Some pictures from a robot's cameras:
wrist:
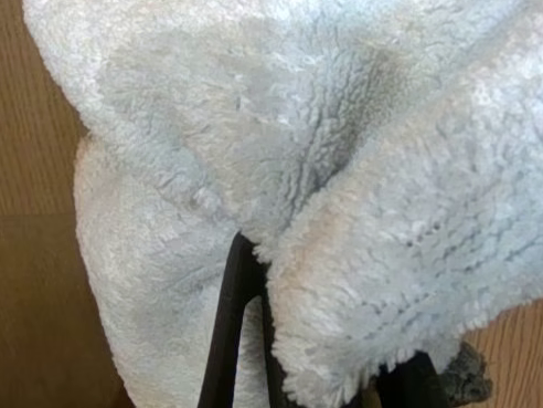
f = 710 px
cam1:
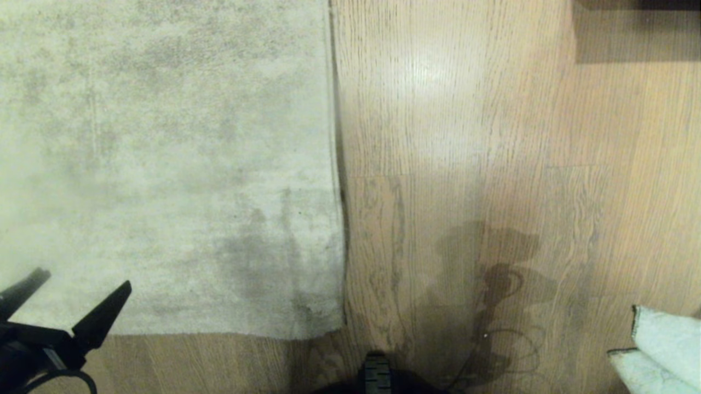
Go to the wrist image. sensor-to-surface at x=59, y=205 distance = 46.5 centimeters
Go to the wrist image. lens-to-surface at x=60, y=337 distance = 49.7 centimeters
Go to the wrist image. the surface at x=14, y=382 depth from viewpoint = 50.9 centimeters
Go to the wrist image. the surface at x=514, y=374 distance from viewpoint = 52.1 centimeters
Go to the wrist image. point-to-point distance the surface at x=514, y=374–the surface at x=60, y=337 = 33.4 centimeters
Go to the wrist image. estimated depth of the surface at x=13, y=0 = 42.4 centimeters
